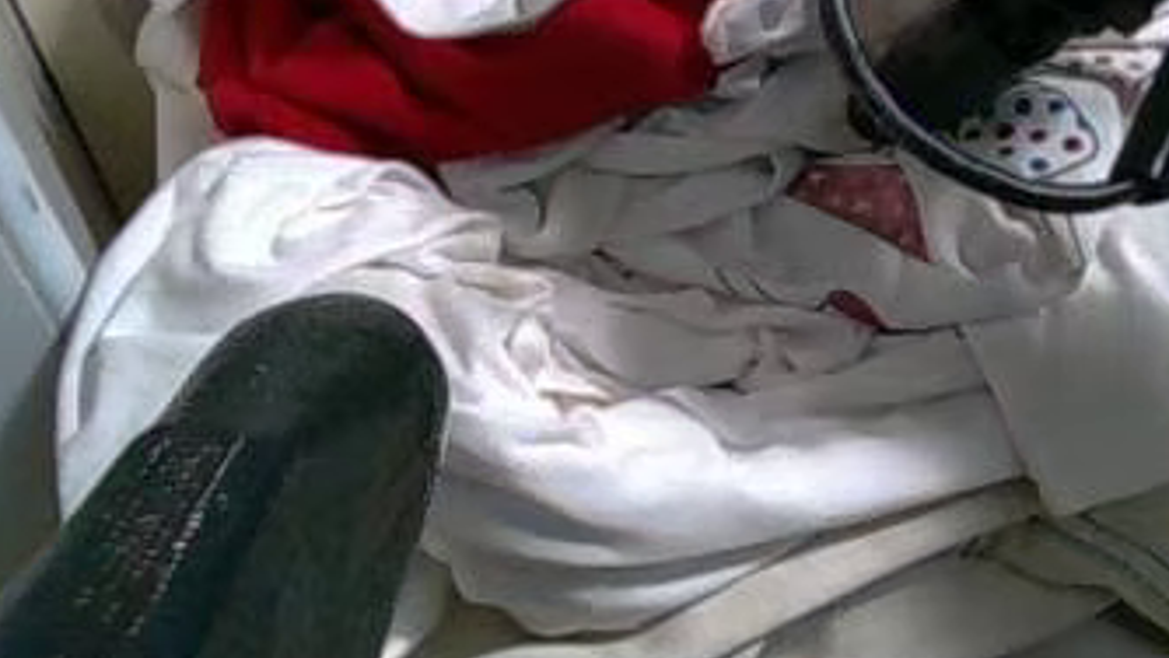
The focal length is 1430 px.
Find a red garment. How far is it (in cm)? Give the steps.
Location: (302, 61)
Opposite edges: (201, 59), (708, 59)
Size in the image = 708 − 201 = 507 px
Real size ≈ 14.4 cm
Distance = focal length × real size / size in the image = 1430 × 14.4 / 507 = 40.6 cm
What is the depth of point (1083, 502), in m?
0.324
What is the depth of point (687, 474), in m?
0.296
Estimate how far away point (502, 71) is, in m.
0.385
